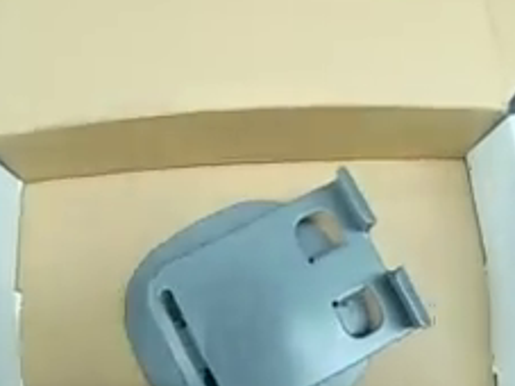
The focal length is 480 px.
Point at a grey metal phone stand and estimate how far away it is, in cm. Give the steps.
Pixel: (259, 312)
Opposite edges: (148, 380), (376, 253)
Size in pixels = √((376 - 148)² + (380 - 253)²) = 261 px
Real size ≈ 10.0 cm
Depth = focal length × real size / size in pixels = 480 × 10.0 / 261 = 18.4 cm
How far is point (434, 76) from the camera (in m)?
0.16
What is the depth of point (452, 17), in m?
0.16
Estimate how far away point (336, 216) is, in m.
0.18
